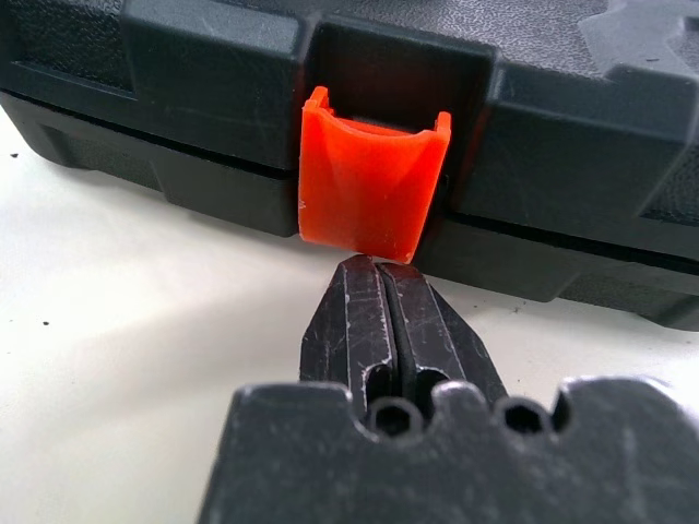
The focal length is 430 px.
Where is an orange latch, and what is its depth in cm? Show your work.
Location: (367, 177)
Endpoints: (301, 161), (433, 189)
Size in the image = √((433 - 301)² + (189 - 161)²) = 135 px
Actual size ≈ 2.5 cm
Distance = focal length · actual size / size in the image = 430 · 2.5 / 135 = 8.0 cm
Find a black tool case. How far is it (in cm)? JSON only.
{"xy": [566, 199], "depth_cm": 7.6}
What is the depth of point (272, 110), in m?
0.08
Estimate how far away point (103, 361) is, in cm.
10.2
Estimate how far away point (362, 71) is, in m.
0.08
